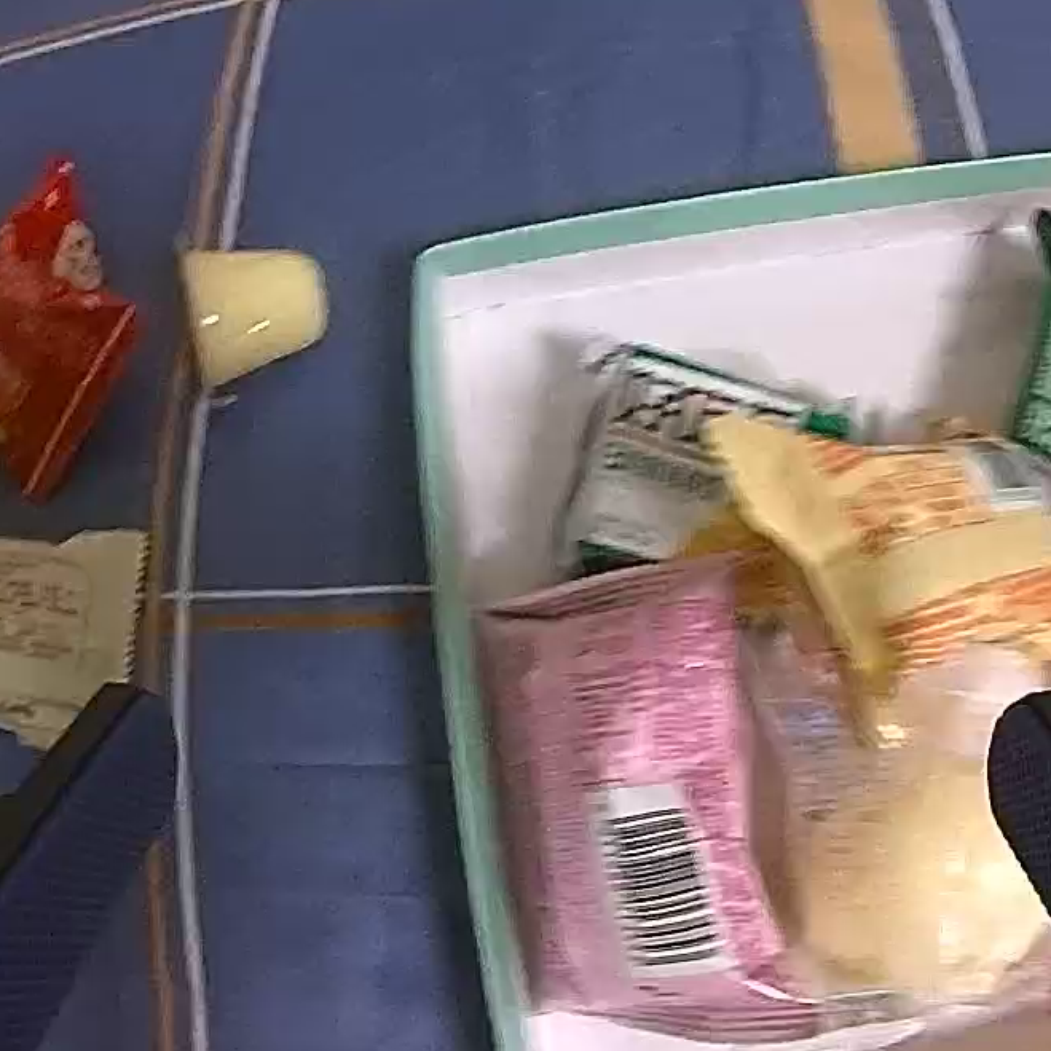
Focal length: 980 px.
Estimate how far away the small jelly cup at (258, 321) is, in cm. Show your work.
True size ≈ 3.2 cm
Edge pixels: (250, 249), (264, 366)
Apparent size = √((264 − 250)² + (366 − 249)²) = 118 px
Depth = focal length × true size / apparent size = 980 × 3.2 / 118 = 26.6 cm
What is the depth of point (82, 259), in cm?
27.5
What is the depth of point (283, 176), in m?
0.299
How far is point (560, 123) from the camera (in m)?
0.297
